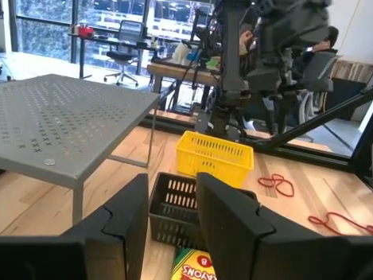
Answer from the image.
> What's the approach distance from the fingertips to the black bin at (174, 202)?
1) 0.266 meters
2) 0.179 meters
1
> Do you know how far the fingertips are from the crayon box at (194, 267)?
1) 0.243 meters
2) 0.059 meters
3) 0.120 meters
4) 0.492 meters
1
